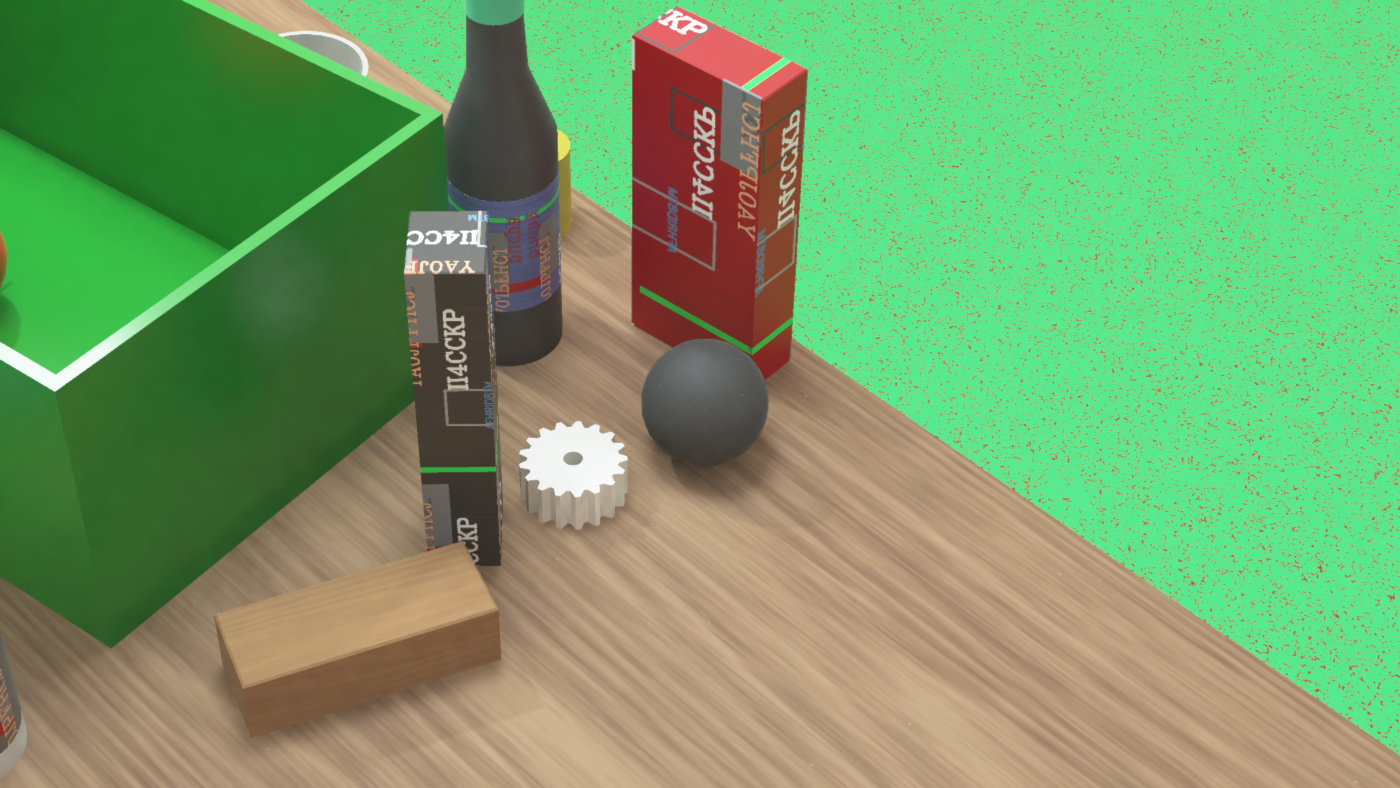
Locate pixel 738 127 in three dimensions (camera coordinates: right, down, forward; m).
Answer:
(0.019, -0.133, 1.206)

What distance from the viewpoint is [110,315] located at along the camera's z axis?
134.8cm

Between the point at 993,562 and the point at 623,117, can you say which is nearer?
the point at 993,562

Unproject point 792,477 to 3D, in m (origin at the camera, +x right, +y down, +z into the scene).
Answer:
(0.049, 0.044, 1.268)

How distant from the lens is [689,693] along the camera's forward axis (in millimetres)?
1158

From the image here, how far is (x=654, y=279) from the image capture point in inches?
51.90

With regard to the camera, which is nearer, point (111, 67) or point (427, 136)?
point (427, 136)

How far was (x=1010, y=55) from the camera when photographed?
2929 millimetres

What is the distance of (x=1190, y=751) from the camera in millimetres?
1138

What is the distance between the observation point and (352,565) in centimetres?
121.5

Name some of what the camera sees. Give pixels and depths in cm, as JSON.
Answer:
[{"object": "bottle", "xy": [509, 178], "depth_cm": 124.0}, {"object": "block", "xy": [358, 638], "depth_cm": 113.0}]

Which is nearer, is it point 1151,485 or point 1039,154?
point 1151,485

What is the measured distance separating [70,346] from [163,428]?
222 mm

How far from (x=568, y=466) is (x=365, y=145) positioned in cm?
19.9

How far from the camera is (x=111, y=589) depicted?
1151 mm

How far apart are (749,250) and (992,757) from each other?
0.294 meters

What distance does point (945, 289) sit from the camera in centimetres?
260.2

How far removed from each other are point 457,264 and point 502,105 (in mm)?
159
